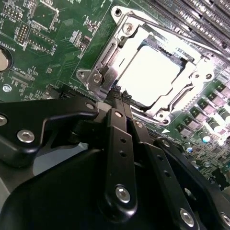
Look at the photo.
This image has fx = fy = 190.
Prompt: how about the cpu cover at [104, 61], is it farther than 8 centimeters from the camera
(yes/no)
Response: Yes

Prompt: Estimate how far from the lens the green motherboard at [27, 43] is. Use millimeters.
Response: 146 millimeters

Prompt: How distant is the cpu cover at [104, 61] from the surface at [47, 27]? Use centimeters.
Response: 5.0 centimeters

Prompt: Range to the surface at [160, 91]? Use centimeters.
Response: 16.7 centimeters

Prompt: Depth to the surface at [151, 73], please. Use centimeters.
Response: 15.6 centimeters

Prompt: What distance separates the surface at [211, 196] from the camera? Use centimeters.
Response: 8.8 centimeters

